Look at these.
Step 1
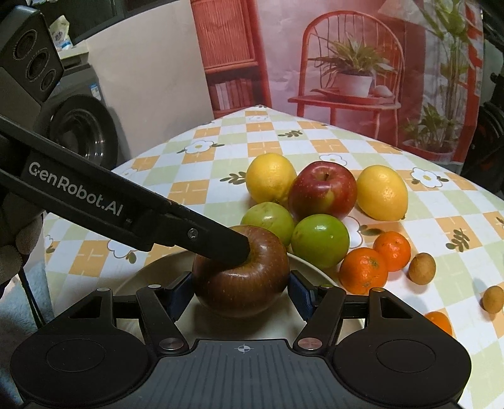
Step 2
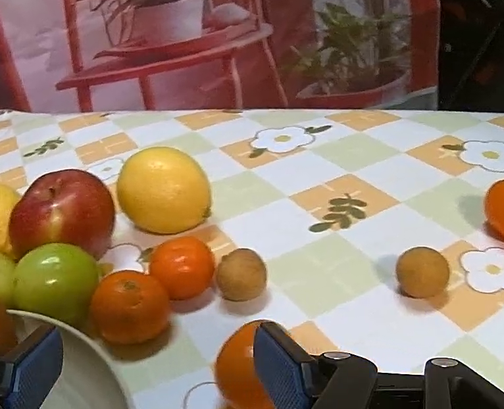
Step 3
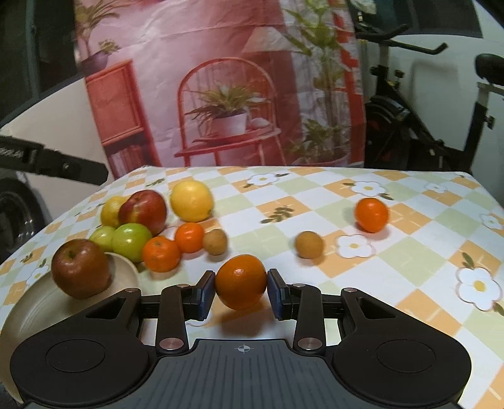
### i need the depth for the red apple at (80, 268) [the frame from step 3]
18.2 centimeters.

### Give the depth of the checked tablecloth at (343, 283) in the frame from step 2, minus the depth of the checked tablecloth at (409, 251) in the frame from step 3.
7.6 centimeters.

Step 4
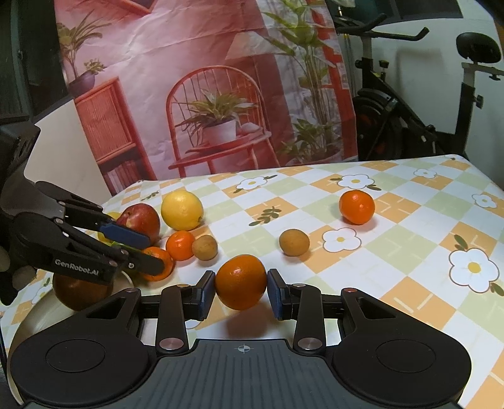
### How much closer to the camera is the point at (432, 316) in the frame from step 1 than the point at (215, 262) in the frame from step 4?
13.6 centimeters.

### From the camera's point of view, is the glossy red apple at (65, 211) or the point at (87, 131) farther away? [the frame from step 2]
The point at (87, 131).

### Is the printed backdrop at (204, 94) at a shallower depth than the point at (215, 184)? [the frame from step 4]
No.

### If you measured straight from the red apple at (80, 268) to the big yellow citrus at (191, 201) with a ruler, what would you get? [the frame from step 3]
15.7 centimeters.

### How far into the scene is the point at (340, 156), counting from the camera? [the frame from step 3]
110.9 centimeters.

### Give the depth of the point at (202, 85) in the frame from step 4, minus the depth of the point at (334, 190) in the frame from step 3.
49.1 centimeters.

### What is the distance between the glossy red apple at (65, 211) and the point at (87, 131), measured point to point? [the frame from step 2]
27.8 centimeters.

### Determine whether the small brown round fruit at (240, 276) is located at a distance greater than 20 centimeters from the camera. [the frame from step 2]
Yes.

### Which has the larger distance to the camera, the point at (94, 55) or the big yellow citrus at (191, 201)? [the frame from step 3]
The point at (94, 55).

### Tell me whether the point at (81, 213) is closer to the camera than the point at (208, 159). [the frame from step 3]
Yes.

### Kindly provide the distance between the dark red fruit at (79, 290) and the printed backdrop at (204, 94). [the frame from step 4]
86.3 centimeters.

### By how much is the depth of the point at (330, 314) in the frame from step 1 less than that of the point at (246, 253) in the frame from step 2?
18.3 centimeters.

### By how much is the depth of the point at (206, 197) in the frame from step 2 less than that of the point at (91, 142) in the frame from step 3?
69.1 centimeters.

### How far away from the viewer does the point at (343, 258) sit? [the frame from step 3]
20.3 centimeters.

